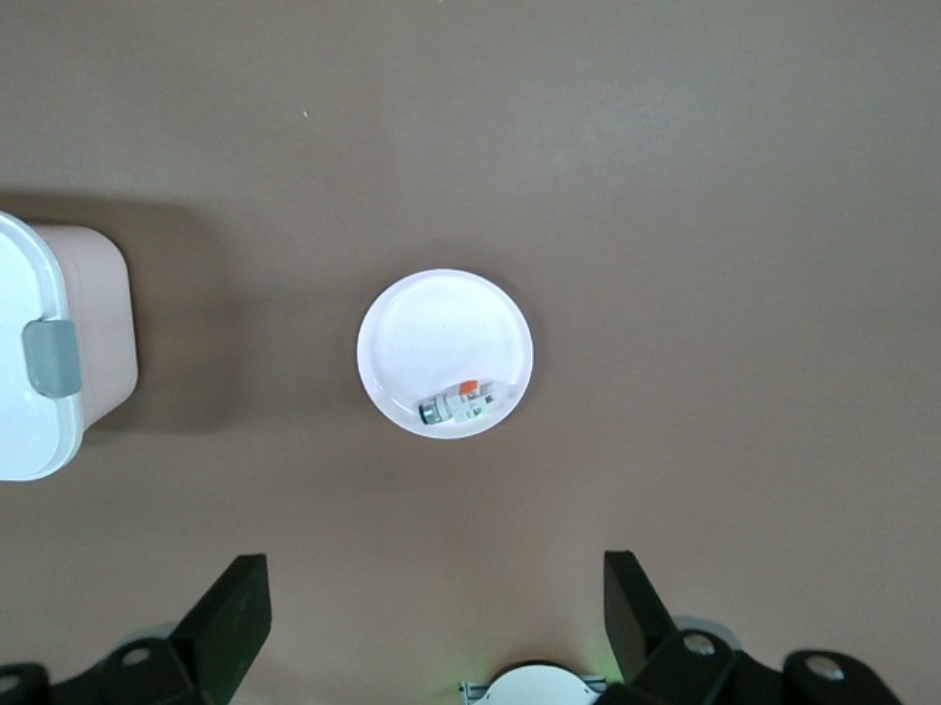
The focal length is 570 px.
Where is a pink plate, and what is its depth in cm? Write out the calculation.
Pixel: (427, 331)
Endpoints: (383, 292), (507, 416)
Size in pixels = √((507 - 383)² + (416 - 292)²) = 175 px
Physical size ≈ 18.4 cm
Distance from the camera = focal length · physical size / size in pixels = 570 · 18.4 / 175 = 59.9 cm
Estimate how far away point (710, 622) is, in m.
0.691
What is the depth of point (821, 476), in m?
0.634
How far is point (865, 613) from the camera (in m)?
0.679
